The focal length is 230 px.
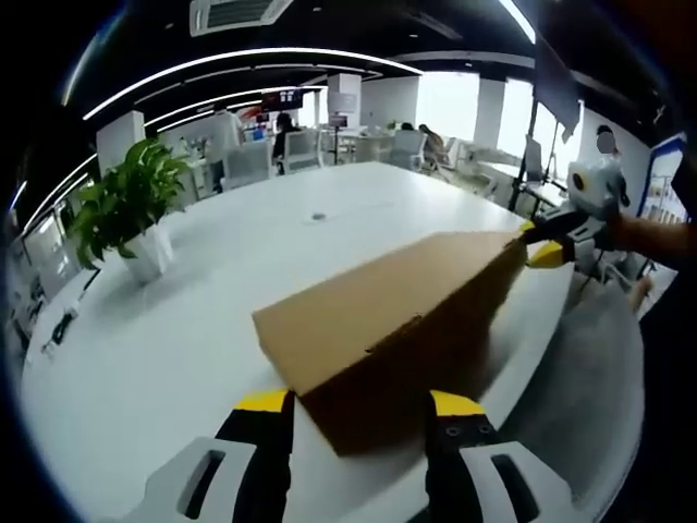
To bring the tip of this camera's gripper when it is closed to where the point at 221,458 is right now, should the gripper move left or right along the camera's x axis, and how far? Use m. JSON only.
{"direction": "left", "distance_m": 0.041}

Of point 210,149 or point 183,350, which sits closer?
point 183,350

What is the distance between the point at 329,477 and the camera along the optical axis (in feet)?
0.571

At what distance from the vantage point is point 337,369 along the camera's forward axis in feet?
0.354

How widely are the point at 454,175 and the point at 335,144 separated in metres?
2.360

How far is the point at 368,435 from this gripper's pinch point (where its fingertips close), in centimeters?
14.4

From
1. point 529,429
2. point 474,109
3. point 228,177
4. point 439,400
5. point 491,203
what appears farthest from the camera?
point 474,109

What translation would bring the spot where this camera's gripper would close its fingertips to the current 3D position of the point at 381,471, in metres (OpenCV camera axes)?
(0.025, 0.141, 0.057)

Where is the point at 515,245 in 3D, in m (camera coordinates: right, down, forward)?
(0.182, -0.047, 0.223)

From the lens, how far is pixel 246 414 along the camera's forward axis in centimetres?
7.7

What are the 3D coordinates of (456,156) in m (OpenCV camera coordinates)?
(1.991, -2.661, 3.912)

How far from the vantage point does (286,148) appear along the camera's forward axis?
205.5 cm

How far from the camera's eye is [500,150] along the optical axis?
3.249 m

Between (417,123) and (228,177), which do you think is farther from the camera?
(417,123)

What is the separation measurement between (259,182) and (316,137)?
174.7 centimetres

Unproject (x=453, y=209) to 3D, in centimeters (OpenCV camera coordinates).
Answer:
(31.1, -25.2, 69.5)

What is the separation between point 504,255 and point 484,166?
7.819ft

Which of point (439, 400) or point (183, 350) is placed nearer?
point (439, 400)

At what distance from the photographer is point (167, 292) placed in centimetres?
36.9

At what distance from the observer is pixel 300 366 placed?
0.113m

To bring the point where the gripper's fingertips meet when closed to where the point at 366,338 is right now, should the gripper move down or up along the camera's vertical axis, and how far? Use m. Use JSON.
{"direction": "up", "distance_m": 0.021}

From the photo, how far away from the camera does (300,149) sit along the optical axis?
2174 millimetres

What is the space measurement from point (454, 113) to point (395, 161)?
257.8 cm

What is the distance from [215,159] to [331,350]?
2767 millimetres

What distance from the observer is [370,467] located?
0.184 metres

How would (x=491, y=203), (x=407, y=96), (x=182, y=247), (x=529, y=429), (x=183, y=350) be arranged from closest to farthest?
(x=529, y=429) < (x=183, y=350) < (x=182, y=247) < (x=491, y=203) < (x=407, y=96)

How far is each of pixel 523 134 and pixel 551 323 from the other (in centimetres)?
459.8
